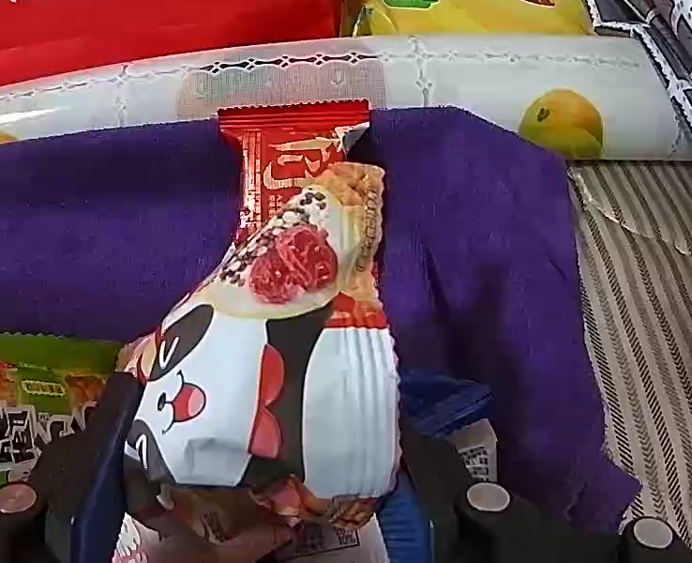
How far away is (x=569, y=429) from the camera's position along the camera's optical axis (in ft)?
0.412

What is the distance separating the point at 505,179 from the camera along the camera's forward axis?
194 millimetres

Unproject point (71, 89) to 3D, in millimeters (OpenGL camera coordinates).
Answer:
(-114, 81, -214)

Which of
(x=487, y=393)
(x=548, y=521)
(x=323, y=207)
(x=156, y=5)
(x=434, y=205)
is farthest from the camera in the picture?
(x=156, y=5)

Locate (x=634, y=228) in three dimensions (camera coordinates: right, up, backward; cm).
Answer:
(12.5, 2.0, -22.5)

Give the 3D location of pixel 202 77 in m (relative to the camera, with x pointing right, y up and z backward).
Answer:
(-0.056, 0.081, -0.214)

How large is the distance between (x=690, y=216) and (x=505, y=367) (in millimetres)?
147

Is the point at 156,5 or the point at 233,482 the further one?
the point at 156,5

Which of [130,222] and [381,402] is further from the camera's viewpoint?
[130,222]

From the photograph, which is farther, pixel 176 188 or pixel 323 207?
pixel 176 188

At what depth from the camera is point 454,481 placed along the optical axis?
0.294ft

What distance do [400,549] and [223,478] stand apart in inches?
1.25

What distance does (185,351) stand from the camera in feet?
0.321

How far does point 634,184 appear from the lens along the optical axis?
9.53 inches

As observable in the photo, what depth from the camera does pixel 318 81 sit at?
0.214 m

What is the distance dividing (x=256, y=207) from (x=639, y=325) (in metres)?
0.146

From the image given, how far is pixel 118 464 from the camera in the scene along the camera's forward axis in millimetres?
91

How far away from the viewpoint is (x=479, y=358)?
0.530 ft

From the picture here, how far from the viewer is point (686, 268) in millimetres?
211

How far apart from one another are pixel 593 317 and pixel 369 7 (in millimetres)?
174

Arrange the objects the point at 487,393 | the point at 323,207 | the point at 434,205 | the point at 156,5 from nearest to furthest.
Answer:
the point at 323,207 → the point at 487,393 → the point at 434,205 → the point at 156,5

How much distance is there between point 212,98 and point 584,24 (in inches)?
8.15

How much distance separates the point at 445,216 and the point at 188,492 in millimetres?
133
